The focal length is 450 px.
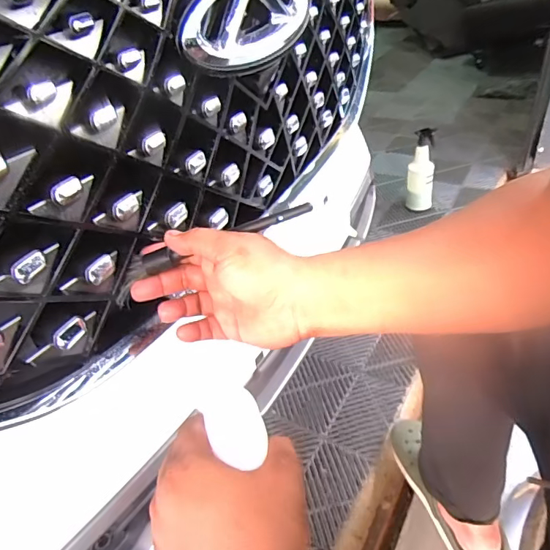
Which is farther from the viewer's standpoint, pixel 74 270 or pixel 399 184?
pixel 399 184

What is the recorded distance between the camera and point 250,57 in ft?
1.585

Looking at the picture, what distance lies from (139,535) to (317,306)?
406mm

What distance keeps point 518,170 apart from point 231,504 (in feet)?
6.803

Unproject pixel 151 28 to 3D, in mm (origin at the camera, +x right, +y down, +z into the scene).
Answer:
(-95, -190, 350)

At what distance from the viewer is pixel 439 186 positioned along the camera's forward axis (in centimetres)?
185.2

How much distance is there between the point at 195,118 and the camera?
0.416 metres

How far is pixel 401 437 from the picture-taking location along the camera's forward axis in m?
0.932

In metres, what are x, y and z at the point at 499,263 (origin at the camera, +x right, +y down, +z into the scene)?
(0.165, -0.008, 0.334)

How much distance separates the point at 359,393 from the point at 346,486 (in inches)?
8.60

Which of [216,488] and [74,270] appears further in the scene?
[74,270]

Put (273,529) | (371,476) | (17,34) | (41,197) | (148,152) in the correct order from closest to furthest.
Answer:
(273,529) → (17,34) → (41,197) → (148,152) → (371,476)

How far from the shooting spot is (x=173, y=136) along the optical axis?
1.290 feet

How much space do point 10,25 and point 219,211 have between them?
0.265 meters

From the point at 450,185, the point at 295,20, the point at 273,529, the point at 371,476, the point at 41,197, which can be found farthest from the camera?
the point at 450,185

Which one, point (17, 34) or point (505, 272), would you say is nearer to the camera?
point (17, 34)

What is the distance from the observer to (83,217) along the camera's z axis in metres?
0.344

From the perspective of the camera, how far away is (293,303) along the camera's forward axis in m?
0.355

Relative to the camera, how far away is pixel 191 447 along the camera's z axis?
11.37 inches

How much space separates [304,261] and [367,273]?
50 millimetres

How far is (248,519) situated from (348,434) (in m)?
0.810

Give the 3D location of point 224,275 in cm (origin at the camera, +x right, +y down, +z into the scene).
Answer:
(-4.0, 0.0, 36.1)

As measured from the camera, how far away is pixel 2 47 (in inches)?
10.86
